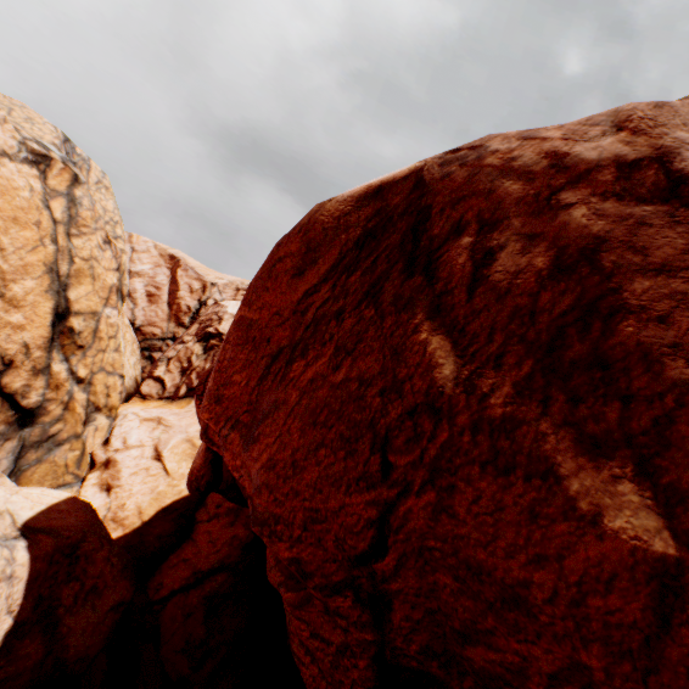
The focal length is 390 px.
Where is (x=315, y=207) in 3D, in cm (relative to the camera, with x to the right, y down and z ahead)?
(-47, -235, 659)

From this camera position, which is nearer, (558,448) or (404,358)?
(558,448)

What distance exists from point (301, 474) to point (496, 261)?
391 cm

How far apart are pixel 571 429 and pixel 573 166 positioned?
10.9 feet

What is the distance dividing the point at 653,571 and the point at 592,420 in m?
1.22

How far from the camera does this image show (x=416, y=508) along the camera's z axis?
4.49 meters

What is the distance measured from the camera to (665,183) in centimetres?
422

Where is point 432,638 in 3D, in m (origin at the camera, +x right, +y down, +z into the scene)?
(1.09, 3.58, 4.86)

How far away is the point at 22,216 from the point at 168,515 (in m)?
16.8

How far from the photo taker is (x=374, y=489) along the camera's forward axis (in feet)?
15.9

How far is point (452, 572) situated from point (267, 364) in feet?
13.9

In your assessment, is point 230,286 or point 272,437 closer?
point 272,437

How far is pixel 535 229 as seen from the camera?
4.67 meters

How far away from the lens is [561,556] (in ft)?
11.0

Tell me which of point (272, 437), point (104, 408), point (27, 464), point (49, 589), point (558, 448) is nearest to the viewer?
point (558, 448)

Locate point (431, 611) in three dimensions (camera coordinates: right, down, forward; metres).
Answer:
(1.07, 3.24, 4.82)

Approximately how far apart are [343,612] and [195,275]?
39928 millimetres

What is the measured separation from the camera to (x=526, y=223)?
4750 mm

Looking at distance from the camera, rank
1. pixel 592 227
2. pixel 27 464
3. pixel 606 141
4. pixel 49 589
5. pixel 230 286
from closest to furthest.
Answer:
pixel 592 227 < pixel 606 141 < pixel 49 589 < pixel 27 464 < pixel 230 286

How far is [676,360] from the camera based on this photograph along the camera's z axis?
11.0ft

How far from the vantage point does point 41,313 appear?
1986 centimetres

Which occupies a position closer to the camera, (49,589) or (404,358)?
(404,358)

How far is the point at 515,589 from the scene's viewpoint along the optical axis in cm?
368
